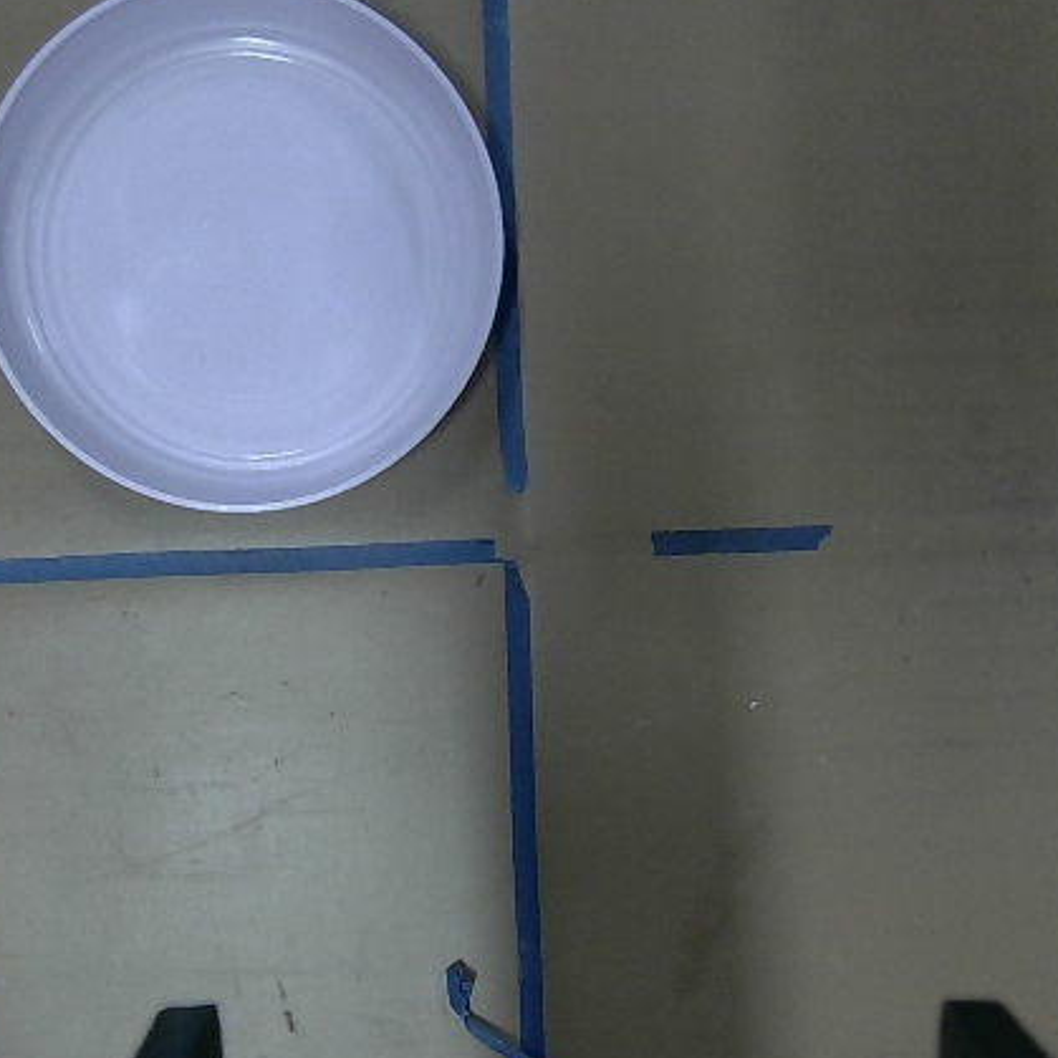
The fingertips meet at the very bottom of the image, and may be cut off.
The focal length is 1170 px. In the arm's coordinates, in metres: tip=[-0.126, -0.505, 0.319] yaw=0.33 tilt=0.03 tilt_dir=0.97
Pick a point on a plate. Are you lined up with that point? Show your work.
Plate: at (233, 210)
Where the gripper would land: (505, 668)
Gap right in the image ≈ -0.104 m
Gap up in the image ≈ 0.183 m
Image right, in the arm's axes = (cos(yaw), sin(yaw)) = (cos(0.33), sin(0.33)) = (0.946, 0.324)
Image up, in the arm's axes = (-sin(yaw), cos(yaw)) = (-0.324, 0.946)
Move = gap right × image right + gap up × image up = -0.104 × (0.946, 0.324) + 0.183 × (-0.324, 0.946) = (-0.158, 0.139) m
Goal = tip + move = (-0.126, -0.505) + (-0.158, 0.139) = (-0.284, -0.366) m
Length of the move = √((-0.158)² + 0.139²) = 0.210 m
Lined up (within 0.02 m)? 0.210 ≥ 0.02, so no
